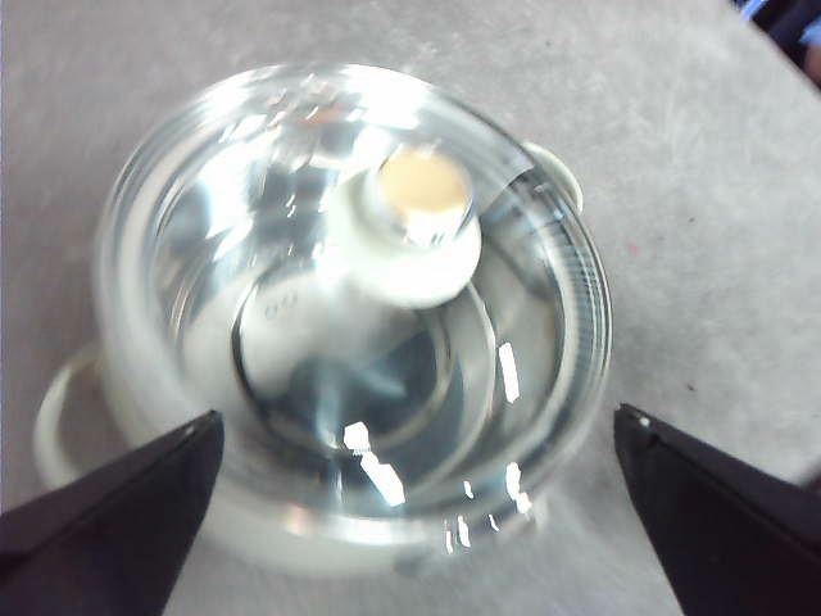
How far to go forward till I'm level with the lid? In metres, please. Tell me briefly. 0.119 m from the fingertips.
left or right for the lid
Tell me briefly. Left, I think.
State the up/down offset of the lid from the gripper's pointing line in the gripper frame. In metres, please. Tell me briefly. You need 0.003 m up.
